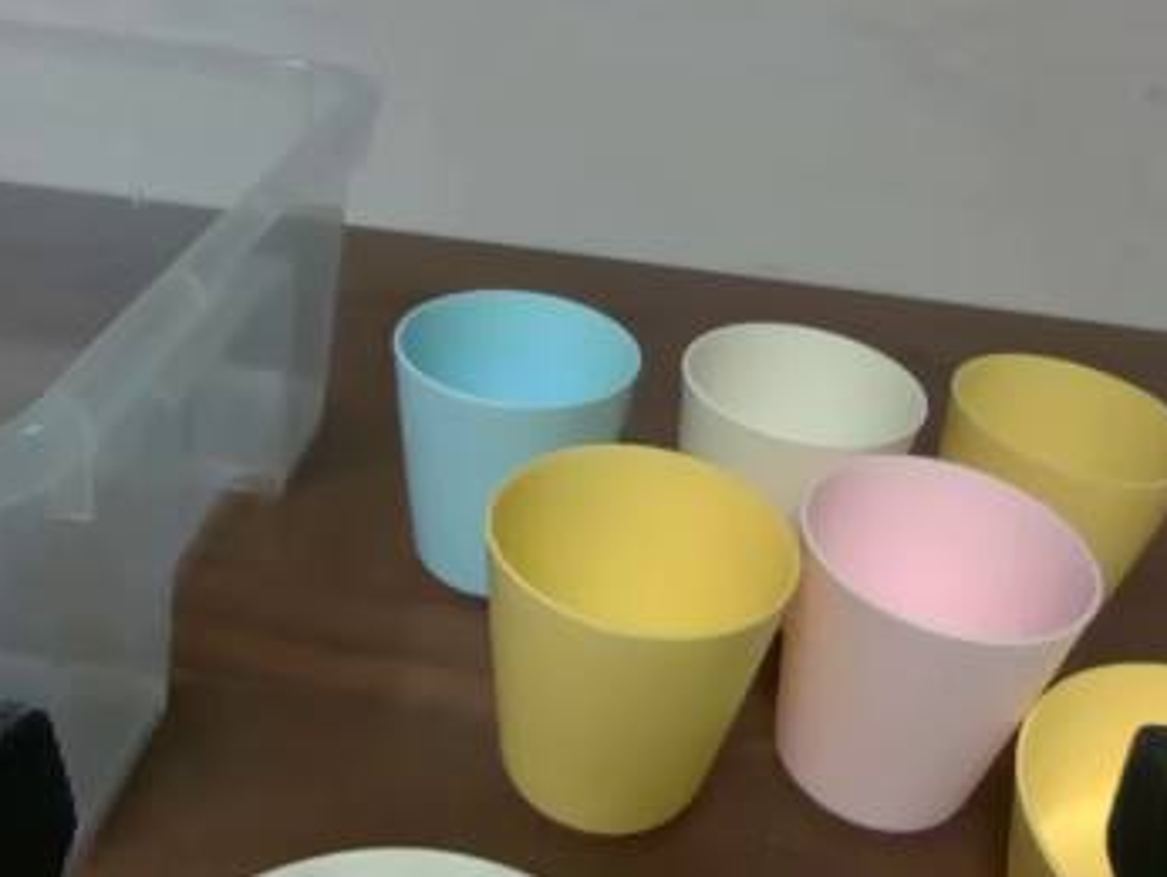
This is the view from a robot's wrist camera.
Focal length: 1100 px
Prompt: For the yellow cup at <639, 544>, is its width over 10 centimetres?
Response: No.

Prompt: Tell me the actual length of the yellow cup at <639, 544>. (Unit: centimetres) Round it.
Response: 10 centimetres.

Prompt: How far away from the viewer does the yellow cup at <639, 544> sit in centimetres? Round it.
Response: 30 centimetres.

